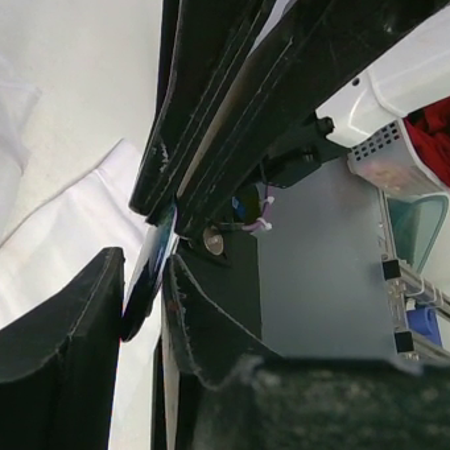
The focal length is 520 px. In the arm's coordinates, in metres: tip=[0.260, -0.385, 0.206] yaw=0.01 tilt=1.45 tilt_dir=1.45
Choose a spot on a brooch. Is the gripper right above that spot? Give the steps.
Brooch: at (156, 239)
Where the gripper would land: (140, 261)
Offset right in the picture ≈ -0.009 m, after correcting for the viewing angle (in raw pixels, the point is right of the landing spot)
Offset up in the picture ≈ -0.001 m
Picture right, in the arm's axes = (cos(yaw), sin(yaw)) = (cos(0.01), sin(0.01)) = (1.000, 0.010)
Picture up, in the arm's axes = (-sin(yaw), cos(yaw)) = (-0.010, 1.000)
Move = offset right × picture right + offset up × picture up = -0.009 × (1.000, 0.010) + (-0.001) × (-0.010, 1.000) = (-0.009, -0.001) m
New position = tip + move = (0.260, -0.385) + (-0.009, -0.001) = (0.251, -0.386) m
Distance to move = √((-0.009)² + (-0.001)²) = 0.009 m
Lined up (within 0.02 m)? 0.009 < 0.02, so yes
